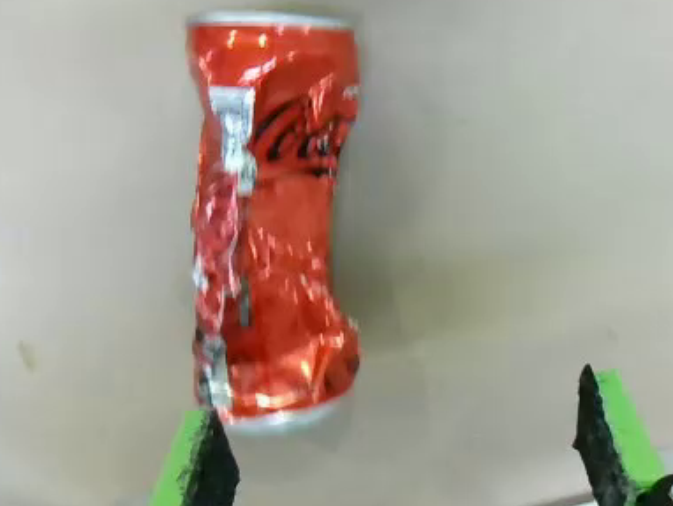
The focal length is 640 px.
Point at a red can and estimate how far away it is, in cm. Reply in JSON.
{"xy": [275, 349], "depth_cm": 19.0}
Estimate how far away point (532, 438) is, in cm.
23.9
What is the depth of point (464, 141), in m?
0.214
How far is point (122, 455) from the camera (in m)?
0.243
